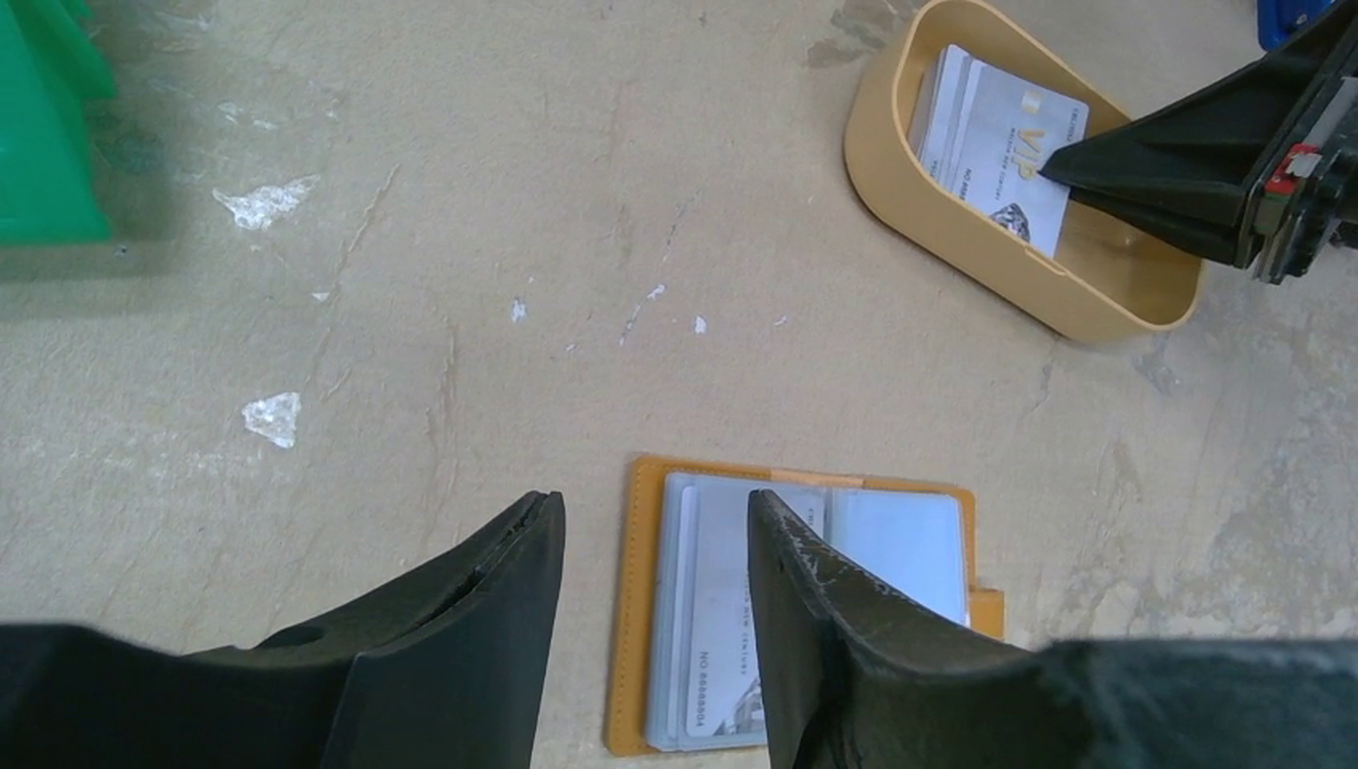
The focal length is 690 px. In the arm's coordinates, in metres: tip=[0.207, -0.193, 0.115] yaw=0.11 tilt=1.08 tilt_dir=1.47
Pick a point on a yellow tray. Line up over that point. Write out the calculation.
Yellow tray: at (1144, 268)
Spot straight below the gripper: (554, 519)
Offset right in the image ≈ 0.299 m
Offset up in the image ≈ 0.134 m
Image right, in the arm's axes = (cos(yaw), sin(yaw)) = (cos(0.11), sin(0.11)) = (0.994, 0.110)
Image up, in the arm's axes = (-sin(yaw), cos(yaw)) = (-0.110, 0.994)
Move = offset right × image right + offset up × image up = 0.299 × (0.994, 0.110) + 0.134 × (-0.110, 0.994) = (0.282, 0.166) m
Goal = tip + move = (0.207, -0.193) + (0.282, 0.166) = (0.489, -0.027) m
Length of the move = √(0.282² + 0.166²) = 0.327 m
Lined up to begin with (within 0.02 m)? 0.327 ≥ 0.02, so no
